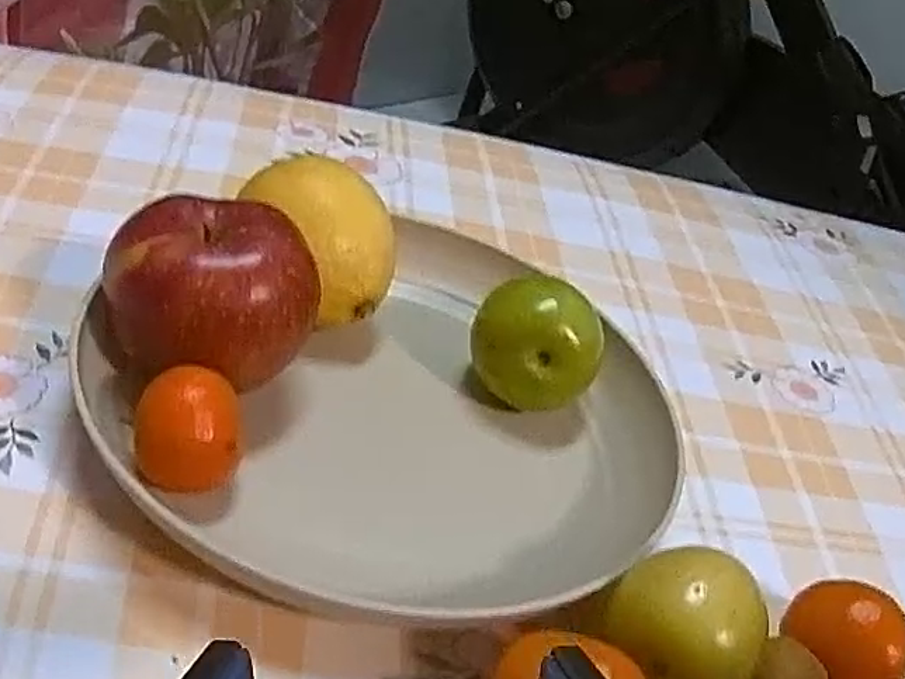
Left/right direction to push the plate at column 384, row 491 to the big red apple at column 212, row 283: left.
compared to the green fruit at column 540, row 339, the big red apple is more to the left in this shot.
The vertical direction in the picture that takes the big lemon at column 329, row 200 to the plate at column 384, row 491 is down.
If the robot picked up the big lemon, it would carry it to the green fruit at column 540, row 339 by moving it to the right in the frame.
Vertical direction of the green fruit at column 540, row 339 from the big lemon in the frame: down
